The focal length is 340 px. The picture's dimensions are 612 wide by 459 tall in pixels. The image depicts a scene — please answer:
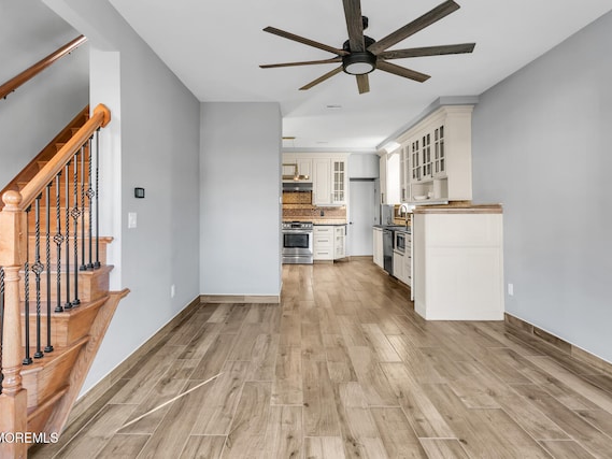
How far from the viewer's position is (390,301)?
14.7 ft

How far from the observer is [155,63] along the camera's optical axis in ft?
9.64

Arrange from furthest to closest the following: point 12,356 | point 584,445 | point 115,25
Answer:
point 115,25 > point 584,445 > point 12,356

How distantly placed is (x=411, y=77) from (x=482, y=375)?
7.45 feet

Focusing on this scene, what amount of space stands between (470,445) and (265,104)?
12.8 ft

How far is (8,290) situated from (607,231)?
11.9 ft

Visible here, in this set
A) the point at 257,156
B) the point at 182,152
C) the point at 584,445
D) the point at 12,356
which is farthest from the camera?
the point at 257,156

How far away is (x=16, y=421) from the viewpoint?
56.8 inches

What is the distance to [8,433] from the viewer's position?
1413mm

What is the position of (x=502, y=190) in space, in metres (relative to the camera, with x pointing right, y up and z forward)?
(2.11, 0.42, 3.76)

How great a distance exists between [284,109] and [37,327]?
148 inches

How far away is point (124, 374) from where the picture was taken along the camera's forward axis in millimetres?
2375

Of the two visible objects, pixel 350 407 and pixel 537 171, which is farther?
pixel 537 171

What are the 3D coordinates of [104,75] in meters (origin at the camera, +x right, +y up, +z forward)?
(-1.39, 1.06, 2.30)

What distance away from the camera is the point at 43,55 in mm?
2824

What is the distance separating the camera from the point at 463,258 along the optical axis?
3708 mm

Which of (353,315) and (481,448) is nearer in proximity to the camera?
(481,448)

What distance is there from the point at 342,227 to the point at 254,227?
4.00 m

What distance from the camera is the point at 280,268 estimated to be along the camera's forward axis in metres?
4.42

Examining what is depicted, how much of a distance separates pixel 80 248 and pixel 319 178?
6.02 metres

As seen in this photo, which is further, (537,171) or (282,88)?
(282,88)

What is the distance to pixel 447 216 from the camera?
370cm

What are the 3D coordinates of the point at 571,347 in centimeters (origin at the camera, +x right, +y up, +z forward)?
(213, -95, 283)
